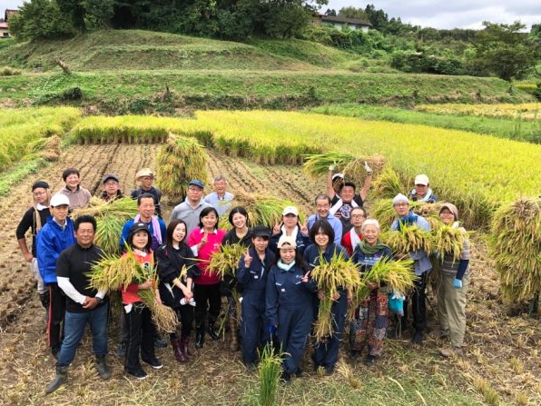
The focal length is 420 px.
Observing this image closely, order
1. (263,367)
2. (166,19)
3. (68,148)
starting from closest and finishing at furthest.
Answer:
(263,367) → (68,148) → (166,19)

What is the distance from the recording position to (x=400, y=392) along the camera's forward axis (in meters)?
3.70

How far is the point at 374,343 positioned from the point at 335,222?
130 centimetres

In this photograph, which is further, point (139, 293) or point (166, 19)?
point (166, 19)

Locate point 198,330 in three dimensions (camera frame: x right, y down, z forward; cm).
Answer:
(-75, 132, 441)

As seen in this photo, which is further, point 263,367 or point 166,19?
point 166,19

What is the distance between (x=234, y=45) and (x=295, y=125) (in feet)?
87.5

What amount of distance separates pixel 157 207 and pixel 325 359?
3.17 m

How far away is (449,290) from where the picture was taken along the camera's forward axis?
445 cm

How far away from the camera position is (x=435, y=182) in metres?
8.38

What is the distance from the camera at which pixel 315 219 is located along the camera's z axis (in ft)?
15.7

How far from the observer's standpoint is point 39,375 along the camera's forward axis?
3841 millimetres

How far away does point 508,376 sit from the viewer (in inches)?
156

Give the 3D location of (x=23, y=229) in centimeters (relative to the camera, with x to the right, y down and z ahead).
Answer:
(-269, 29, 458)

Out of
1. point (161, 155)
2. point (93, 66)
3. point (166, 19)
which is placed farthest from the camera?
point (166, 19)

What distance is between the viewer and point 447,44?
6188 centimetres

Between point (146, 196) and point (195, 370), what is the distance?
1.74m

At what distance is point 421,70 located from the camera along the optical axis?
42573 millimetres

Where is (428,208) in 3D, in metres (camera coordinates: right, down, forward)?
(1.85, 0.06, 4.97)

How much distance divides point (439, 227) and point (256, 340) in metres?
2.18

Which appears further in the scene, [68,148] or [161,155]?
[68,148]

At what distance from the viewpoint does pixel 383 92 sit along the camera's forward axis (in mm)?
34947

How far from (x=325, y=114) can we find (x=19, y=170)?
18652 millimetres
